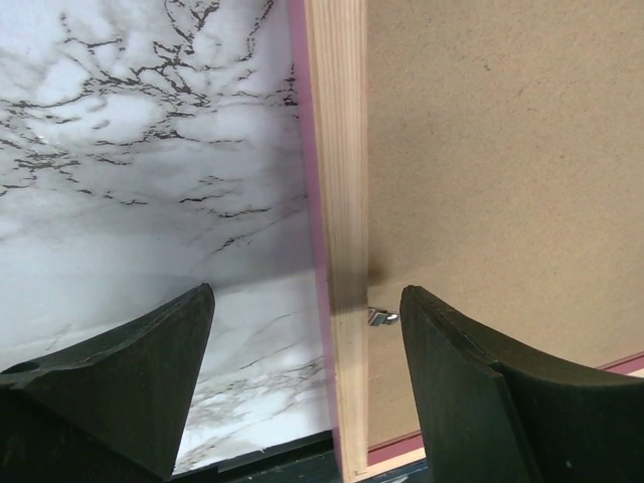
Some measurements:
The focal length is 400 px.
Tell me whether the spot at pixel [444, 453] is closer to the camera than the spot at pixel [256, 261]. -> Yes
what is distance of the spot at pixel [387, 383] to the camera
Use centimetres. -> Around 21.0 cm
Under 17 cm from the camera, the spot at pixel [372, 431]? -> No
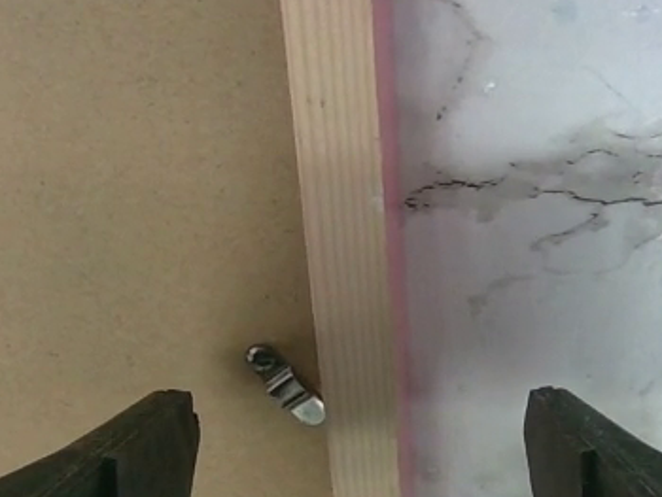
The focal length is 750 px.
Tell me whether the spot at pixel [619, 420] is closer to the camera than the spot at pixel [339, 108]. -> No
what is distance of the spot at pixel [377, 231] to the camera
Use centimetres. -> Around 14.3 cm
Under 10 cm from the camera, the spot at pixel [133, 305]? -> No
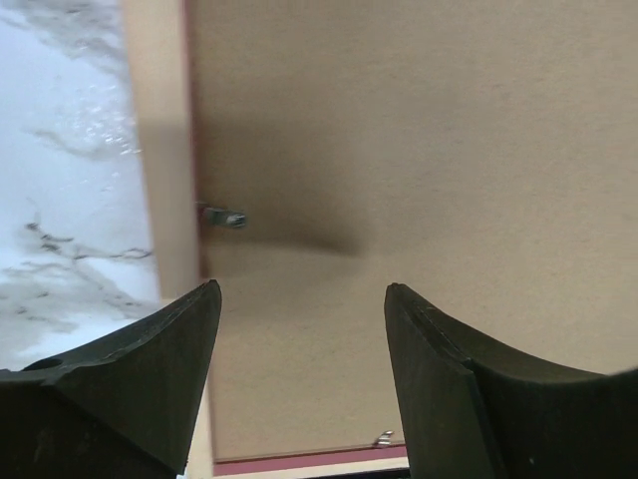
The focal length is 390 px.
Tell me whether the spot at pixel [608, 261] is closer to the camera than the spot at pixel [335, 152]. -> No
what is distance of the spot at pixel [205, 337] to the camera
Use centimetres. -> Around 12.6 cm
Under 50 cm from the camera, the spot at pixel [562, 315]? -> Yes
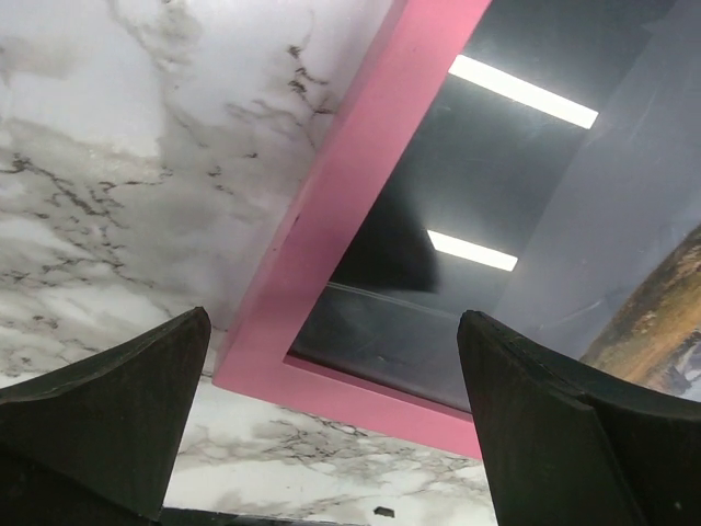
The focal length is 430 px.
Tell me whether the spot at pixel [272, 420] is closer to the camera than the spot at pixel [362, 153]. -> No
what is distance of the spot at pixel [684, 342] to the camera
Use centimetres. -> Around 20.6 cm
Under 10 cm from the camera, the spot at pixel [310, 288]? -> No
